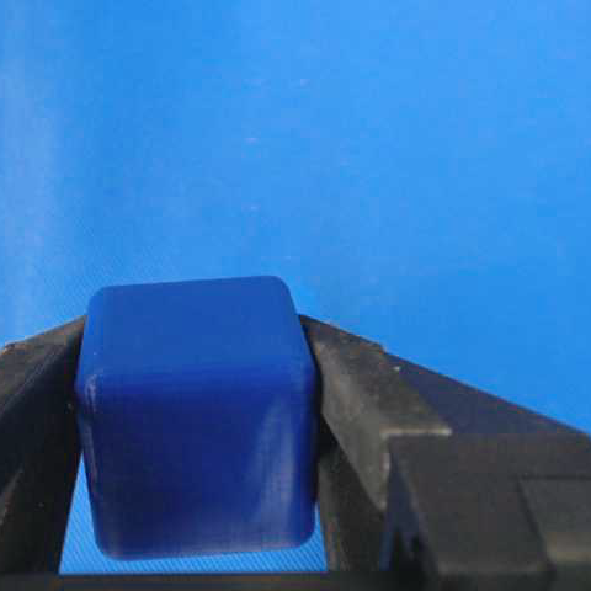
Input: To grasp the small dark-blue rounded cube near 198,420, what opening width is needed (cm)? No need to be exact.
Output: Roughly 4 cm.
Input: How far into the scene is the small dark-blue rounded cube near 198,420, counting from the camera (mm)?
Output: Roughly 117 mm.
